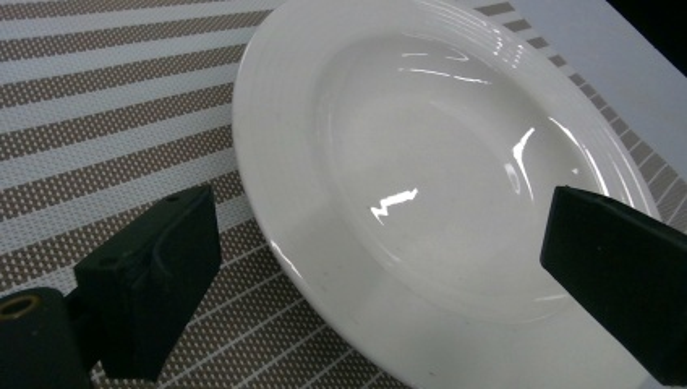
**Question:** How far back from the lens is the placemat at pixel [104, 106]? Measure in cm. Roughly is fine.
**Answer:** 14 centimetres

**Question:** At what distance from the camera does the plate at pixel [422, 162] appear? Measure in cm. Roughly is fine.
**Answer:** 18 centimetres

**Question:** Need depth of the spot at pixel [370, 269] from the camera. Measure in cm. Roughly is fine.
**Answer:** 12 centimetres

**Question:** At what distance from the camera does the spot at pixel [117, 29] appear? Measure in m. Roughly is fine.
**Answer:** 0.16 metres

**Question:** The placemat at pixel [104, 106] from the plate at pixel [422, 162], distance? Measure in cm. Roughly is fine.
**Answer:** 14 centimetres

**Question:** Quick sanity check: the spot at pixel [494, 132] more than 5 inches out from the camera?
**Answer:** yes

